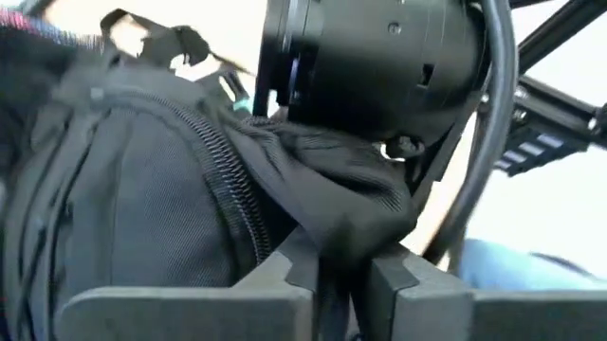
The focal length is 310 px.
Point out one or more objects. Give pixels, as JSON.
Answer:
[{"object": "open zipper", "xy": [223, 180]}]

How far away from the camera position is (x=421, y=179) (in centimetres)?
12.4

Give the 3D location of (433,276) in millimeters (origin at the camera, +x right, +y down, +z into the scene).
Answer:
(26, 21, 62)

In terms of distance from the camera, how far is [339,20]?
0.295 feet

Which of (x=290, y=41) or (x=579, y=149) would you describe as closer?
(x=290, y=41)

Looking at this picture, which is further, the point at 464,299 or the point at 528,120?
the point at 528,120

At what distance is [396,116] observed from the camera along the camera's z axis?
0.104 metres

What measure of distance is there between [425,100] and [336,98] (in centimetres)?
2.9

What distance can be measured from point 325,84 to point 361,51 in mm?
14

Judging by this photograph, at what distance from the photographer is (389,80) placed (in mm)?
95

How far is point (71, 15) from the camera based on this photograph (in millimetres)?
482

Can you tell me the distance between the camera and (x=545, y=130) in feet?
2.230

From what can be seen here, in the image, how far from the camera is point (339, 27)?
3.54 inches

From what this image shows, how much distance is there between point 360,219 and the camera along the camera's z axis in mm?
82

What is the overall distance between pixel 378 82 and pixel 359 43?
0.52 inches

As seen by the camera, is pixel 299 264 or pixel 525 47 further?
pixel 525 47

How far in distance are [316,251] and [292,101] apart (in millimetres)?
52

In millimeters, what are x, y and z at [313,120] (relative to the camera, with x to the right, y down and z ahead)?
(3, -18, 108)
